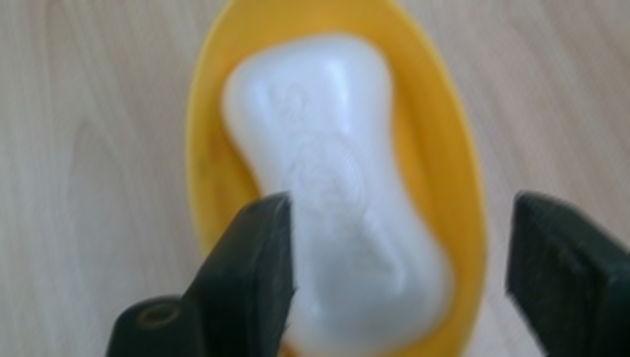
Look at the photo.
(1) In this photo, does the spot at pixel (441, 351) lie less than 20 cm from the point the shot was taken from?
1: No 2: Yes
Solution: 2
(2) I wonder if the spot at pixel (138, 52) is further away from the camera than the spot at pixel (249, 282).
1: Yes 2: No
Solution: 1
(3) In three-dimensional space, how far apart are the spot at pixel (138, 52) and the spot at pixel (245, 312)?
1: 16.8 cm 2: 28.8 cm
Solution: 1
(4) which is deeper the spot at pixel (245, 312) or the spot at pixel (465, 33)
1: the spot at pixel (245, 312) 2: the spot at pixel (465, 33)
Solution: 2
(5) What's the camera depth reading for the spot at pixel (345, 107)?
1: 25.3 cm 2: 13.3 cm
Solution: 2
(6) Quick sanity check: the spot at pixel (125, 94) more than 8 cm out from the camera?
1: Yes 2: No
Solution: 1
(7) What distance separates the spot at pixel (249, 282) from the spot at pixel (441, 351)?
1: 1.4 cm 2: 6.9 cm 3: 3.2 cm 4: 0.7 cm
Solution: 2
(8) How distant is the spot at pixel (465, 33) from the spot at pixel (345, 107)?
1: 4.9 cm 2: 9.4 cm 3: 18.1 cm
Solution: 2
